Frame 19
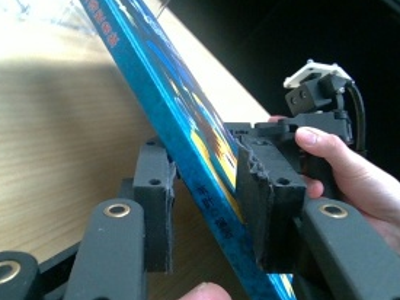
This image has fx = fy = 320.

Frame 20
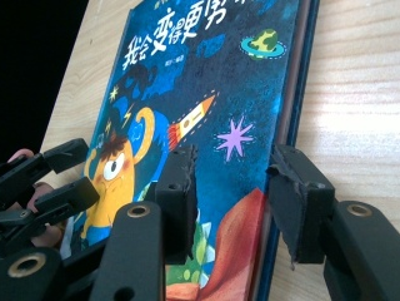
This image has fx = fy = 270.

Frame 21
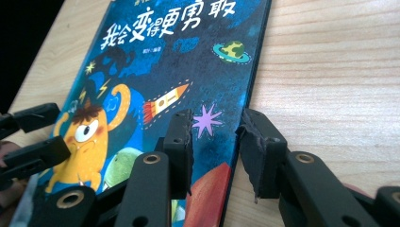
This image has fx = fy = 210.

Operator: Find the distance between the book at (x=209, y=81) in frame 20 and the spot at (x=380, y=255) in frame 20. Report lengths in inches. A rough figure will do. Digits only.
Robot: 5
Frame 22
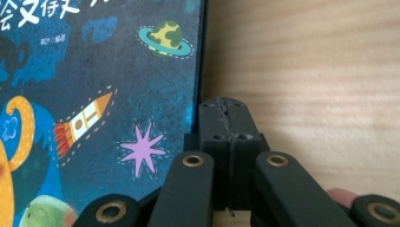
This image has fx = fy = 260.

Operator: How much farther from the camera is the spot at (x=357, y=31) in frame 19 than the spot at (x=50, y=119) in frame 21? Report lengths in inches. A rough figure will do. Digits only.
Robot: 36
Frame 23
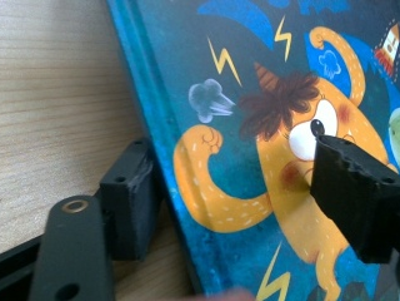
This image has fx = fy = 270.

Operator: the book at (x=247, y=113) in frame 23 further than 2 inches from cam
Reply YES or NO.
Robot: YES.
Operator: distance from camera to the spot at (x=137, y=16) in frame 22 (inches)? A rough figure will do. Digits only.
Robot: 5
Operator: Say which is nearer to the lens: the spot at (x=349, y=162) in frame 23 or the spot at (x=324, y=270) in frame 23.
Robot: spot at (x=349, y=162) in frame 23
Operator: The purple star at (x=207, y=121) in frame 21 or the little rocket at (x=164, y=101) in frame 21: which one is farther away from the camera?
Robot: little rocket
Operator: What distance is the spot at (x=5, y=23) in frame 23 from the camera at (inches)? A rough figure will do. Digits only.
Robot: 5
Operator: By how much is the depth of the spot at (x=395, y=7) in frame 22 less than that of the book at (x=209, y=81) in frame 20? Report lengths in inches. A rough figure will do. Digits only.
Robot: 3
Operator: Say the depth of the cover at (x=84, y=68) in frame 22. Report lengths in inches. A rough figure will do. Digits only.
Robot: 5
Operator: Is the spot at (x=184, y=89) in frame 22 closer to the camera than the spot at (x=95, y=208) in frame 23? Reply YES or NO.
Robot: NO.
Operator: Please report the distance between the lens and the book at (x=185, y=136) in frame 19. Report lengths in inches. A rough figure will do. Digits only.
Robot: 4
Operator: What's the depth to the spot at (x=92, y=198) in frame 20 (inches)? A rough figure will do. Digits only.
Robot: 9
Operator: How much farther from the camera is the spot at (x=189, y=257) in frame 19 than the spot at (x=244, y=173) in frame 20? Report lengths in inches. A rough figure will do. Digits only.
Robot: 3
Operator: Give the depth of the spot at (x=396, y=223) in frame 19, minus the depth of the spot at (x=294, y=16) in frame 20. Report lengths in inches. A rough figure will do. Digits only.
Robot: 7
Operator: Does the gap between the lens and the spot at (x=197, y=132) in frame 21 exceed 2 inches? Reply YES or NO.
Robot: YES.
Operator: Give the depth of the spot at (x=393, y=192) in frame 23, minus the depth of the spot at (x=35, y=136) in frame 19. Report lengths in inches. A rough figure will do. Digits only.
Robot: -4
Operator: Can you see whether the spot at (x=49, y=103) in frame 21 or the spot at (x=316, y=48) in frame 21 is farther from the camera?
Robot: spot at (x=49, y=103) in frame 21
